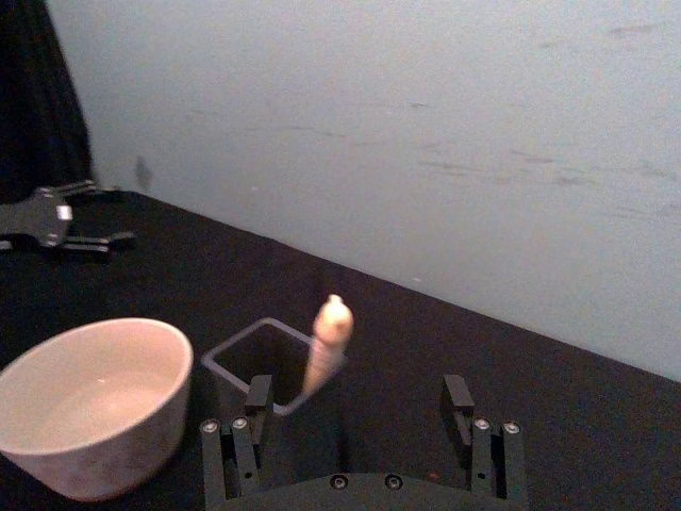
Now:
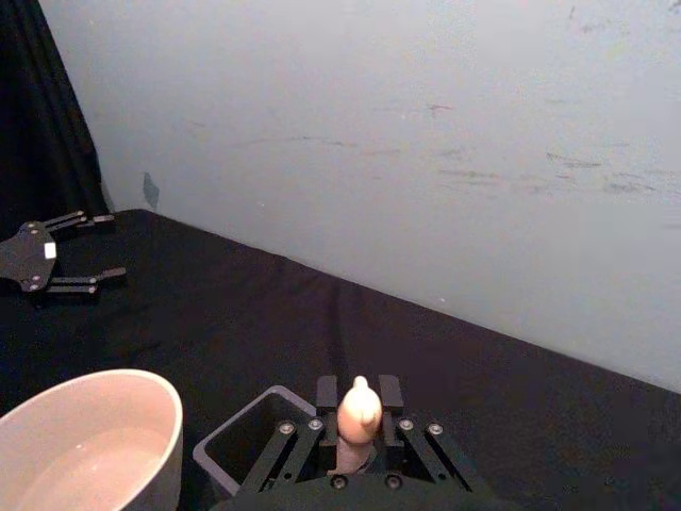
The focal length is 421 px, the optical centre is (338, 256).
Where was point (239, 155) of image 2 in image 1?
[235, 142]
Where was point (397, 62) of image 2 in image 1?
[386, 63]
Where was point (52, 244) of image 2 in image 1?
[66, 207]
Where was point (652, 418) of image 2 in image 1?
[588, 377]
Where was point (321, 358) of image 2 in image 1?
[307, 324]
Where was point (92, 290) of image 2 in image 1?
[105, 249]
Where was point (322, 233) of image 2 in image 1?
[310, 217]
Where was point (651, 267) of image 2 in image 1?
[593, 250]
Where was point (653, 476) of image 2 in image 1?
[583, 418]
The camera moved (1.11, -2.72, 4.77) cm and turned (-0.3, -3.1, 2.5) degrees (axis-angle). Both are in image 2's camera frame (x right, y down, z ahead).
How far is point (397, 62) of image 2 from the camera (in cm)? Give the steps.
In image 1: (386, 63)
Lens distortion: small
Corrected for the turn = (386, 63) rotated by (0.3, 3.1, -2.5) degrees = (401, 57)
Shift in y = 57 - 62 = -5 px, too small to triangulate
Depth ≈ 39.4 cm
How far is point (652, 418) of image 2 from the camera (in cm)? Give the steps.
In image 1: (588, 377)
Lens distortion: small
Corrected for the turn = (588, 377) rotated by (0.3, 3.1, -2.5) degrees = (625, 367)
Shift in y = 367 - 418 = -51 px
Pixels from centre = 367 - 256 = 111 px
Depth = (focal length * move down - pixels from centre * move ahead) / shift = (421 * (-2.72) - 111 * 4.77) / (-51) = (-1145.12 - 529.47) / (-51) = -1674.59 / (-51) = 32.8 cm
